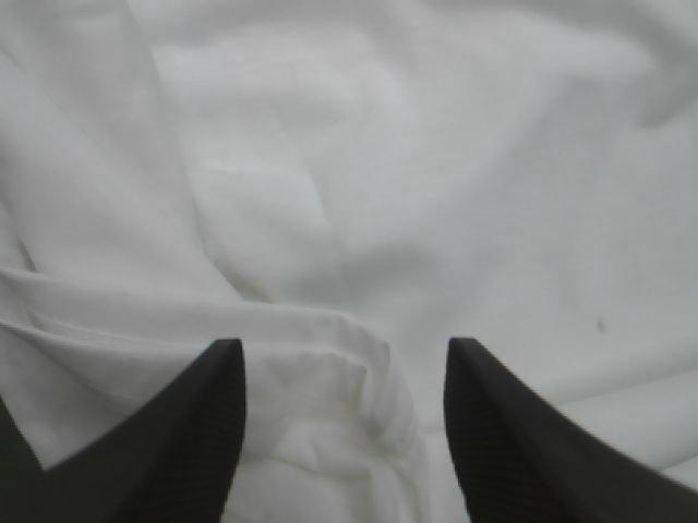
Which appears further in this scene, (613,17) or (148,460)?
(613,17)

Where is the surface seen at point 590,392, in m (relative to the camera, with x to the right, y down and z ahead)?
(0.090, 0.058, 0.199)

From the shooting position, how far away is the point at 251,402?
182mm

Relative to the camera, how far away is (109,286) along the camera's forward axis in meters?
0.179

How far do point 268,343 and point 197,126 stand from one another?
0.078m

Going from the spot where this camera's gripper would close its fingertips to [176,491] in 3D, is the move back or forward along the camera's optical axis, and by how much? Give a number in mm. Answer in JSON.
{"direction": "back", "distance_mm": 44}

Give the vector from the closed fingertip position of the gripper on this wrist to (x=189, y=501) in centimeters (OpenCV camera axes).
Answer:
(-2.5, 0.9, -3.8)

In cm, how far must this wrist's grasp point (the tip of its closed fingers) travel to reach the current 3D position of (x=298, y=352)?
6.8

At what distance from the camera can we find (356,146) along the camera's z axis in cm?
18.6

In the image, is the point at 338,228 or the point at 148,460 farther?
the point at 338,228

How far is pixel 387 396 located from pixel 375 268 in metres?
0.044

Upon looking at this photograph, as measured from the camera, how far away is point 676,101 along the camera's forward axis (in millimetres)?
201

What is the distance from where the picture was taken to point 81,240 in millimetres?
179

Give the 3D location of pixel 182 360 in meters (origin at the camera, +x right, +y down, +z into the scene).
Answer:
(-0.054, 0.042, 0.179)

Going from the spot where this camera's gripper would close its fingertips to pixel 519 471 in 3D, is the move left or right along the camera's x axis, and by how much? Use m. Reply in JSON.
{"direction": "right", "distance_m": 0.023}

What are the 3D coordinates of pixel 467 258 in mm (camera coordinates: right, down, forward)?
(44, 9, 192)

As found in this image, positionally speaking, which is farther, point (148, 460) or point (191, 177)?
point (191, 177)

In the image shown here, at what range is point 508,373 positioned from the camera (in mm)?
100

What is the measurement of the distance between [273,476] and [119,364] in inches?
2.59

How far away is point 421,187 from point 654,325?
101mm

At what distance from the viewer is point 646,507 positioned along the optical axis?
0.199 feet

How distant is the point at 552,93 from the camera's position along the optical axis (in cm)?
19.5

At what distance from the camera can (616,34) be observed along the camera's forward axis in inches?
8.11

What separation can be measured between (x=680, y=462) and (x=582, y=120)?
0.133m

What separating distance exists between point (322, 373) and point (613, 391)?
0.108 m
